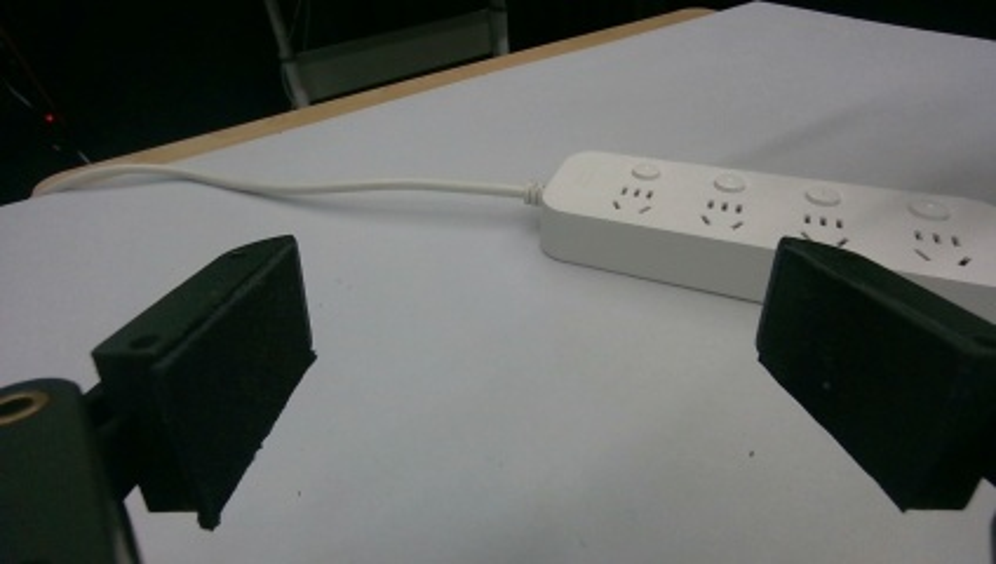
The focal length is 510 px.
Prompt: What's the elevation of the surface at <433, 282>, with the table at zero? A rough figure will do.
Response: 0 inches

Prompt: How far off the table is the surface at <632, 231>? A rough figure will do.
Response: 1 inch

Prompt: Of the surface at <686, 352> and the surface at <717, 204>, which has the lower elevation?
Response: The surface at <686, 352>

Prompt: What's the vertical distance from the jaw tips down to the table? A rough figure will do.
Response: 4 inches

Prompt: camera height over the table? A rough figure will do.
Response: 7 inches

